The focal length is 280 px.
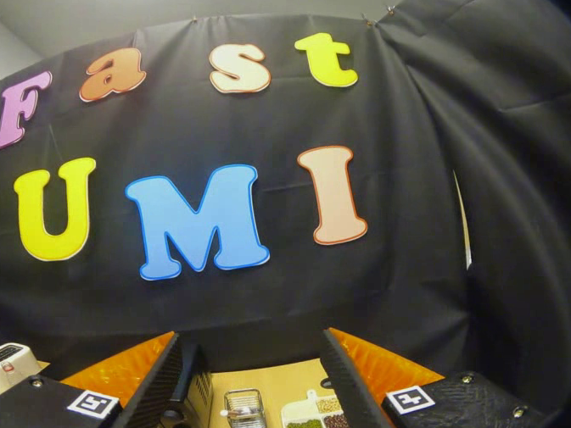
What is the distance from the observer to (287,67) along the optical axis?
0.760 meters

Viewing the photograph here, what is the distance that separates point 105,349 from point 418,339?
95.8 centimetres

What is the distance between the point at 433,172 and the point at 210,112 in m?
0.700

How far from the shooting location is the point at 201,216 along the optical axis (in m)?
0.659

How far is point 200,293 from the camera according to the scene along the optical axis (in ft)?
2.120

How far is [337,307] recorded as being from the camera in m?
0.703

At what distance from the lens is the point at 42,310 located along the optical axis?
49.3cm

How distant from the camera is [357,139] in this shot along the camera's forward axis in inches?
29.98

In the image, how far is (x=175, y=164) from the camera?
25.94 inches

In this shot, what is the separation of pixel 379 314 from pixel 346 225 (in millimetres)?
321

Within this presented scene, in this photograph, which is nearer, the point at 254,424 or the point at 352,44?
the point at 254,424

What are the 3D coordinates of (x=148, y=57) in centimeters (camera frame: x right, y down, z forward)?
(-43.3, -60.8, 67.5)

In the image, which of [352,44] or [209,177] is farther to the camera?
[352,44]

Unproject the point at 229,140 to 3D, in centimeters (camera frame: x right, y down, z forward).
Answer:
(-14.6, -22.7, 69.4)

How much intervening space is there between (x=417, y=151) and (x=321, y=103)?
33.8 centimetres

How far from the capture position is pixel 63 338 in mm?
501

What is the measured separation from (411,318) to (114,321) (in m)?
0.876

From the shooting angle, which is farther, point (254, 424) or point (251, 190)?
point (251, 190)

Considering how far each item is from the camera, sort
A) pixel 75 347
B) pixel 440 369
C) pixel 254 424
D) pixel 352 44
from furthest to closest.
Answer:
pixel 352 44, pixel 440 369, pixel 75 347, pixel 254 424

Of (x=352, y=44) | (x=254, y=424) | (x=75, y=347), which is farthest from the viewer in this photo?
(x=352, y=44)

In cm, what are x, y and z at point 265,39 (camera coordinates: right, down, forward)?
(-4.1, -70.2, 77.1)

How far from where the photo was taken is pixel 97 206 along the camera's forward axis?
0.602 meters

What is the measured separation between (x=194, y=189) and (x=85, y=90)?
22.11 inches
